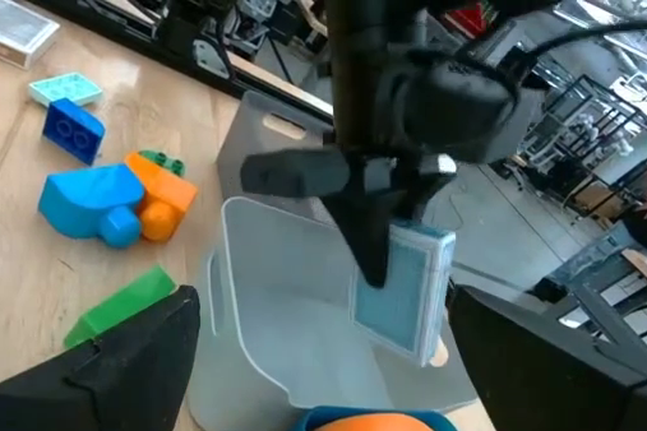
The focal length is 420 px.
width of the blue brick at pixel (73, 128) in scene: 4.8 cm.
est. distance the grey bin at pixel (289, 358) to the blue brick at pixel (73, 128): 25.2 cm.
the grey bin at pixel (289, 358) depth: 31.1 cm.
